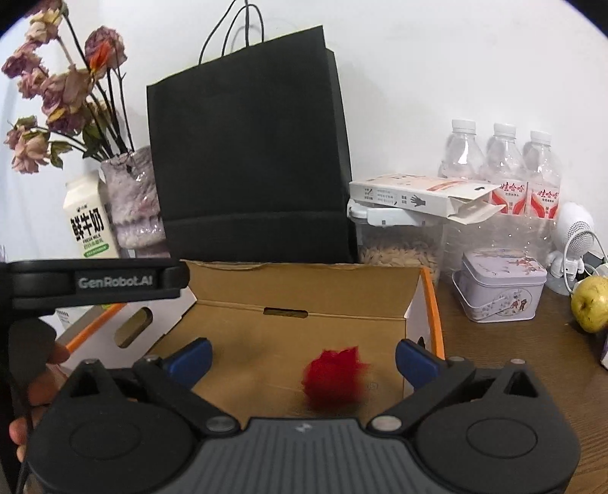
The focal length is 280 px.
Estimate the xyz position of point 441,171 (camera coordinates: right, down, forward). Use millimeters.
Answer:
(188, -142, 341)

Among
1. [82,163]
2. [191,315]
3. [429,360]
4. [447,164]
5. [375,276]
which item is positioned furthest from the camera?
[82,163]

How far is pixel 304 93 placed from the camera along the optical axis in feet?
0.78

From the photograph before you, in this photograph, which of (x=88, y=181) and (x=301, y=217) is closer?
(x=301, y=217)

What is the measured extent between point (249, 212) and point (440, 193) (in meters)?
0.21

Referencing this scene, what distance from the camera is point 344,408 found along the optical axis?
22.6 cm

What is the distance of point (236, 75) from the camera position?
9.78 inches

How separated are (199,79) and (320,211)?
0.22m

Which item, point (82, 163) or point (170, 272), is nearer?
point (170, 272)

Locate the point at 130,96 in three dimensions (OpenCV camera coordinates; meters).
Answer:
(-0.338, -0.345, 0.389)

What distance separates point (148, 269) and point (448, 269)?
13.95 inches

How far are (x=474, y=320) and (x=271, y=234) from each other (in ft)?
0.86

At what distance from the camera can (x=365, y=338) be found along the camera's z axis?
298mm

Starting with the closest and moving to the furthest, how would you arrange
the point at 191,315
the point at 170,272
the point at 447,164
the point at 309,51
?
1. the point at 170,272
2. the point at 309,51
3. the point at 447,164
4. the point at 191,315

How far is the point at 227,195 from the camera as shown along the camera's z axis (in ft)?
1.05

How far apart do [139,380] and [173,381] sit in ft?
0.04

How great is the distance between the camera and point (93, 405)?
5.1 cm

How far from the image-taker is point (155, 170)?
1.086 ft

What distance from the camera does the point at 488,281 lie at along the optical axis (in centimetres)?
26.6

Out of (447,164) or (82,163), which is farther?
(82,163)

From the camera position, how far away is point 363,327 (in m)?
0.31

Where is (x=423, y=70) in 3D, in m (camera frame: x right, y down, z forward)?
(0.160, -0.275, 0.283)

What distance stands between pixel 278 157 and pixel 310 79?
9.2cm
